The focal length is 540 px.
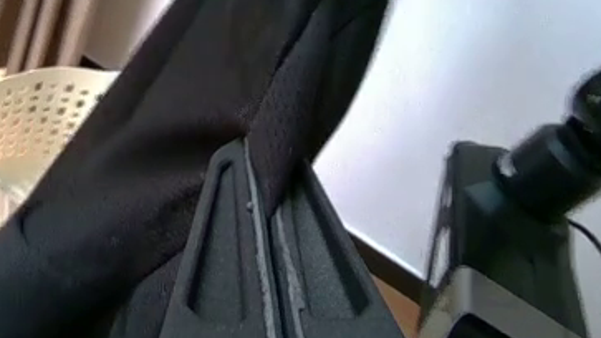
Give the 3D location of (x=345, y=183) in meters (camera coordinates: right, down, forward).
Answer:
(0.118, 0.040, 1.535)

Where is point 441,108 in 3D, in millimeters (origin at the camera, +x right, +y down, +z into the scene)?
(326, -143, 1341)

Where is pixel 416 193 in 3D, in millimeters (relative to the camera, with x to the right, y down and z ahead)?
(304, 65, 1508)

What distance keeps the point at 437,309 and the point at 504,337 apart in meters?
0.054

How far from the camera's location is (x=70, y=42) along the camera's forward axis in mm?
1209

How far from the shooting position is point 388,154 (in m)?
1.452

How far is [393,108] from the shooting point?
4.490 ft

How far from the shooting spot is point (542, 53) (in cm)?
122.1

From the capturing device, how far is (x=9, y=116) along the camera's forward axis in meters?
1.030

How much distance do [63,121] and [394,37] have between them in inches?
30.01

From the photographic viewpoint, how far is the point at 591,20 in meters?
1.164

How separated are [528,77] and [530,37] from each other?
92 mm

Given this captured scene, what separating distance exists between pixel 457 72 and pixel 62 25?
3.005 feet

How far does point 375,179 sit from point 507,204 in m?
0.933

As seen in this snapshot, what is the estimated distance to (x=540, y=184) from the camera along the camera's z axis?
0.564 meters

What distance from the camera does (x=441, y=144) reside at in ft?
4.589

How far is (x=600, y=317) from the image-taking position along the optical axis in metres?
1.543

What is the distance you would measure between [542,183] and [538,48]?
754mm
